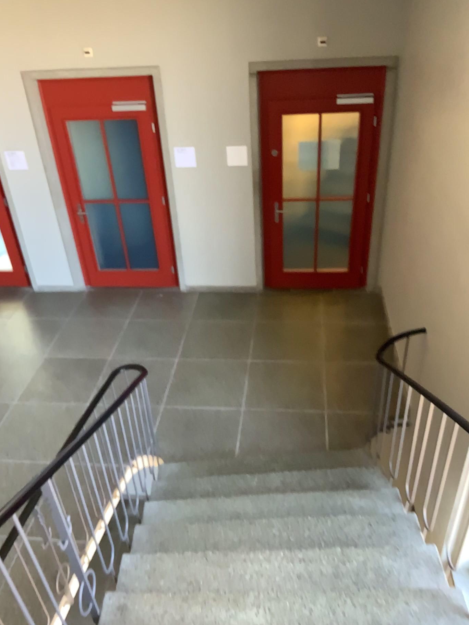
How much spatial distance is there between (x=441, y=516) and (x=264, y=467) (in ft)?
4.13

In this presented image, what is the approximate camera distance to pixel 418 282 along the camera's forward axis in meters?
4.26

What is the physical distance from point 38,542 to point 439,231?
3.28m

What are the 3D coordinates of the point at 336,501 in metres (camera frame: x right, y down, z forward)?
(0.64, 1.19, 3.49)

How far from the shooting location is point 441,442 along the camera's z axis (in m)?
3.35

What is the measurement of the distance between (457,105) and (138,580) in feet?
10.4

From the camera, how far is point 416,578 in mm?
2653

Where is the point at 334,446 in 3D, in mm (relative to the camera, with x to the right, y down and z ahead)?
(784, 1063, 4369)

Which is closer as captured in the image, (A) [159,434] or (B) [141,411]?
(B) [141,411]

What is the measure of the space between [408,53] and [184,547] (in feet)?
14.4

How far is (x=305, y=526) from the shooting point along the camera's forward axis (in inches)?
124

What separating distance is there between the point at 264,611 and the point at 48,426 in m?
2.87

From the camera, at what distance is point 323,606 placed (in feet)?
8.16

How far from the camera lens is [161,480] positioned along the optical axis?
3.98 metres

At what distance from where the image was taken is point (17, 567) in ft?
10.2

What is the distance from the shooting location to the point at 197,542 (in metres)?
2.99

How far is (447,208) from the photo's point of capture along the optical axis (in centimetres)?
353

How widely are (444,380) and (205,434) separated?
6.52ft

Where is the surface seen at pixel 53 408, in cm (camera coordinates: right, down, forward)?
(-161, 86, 495)
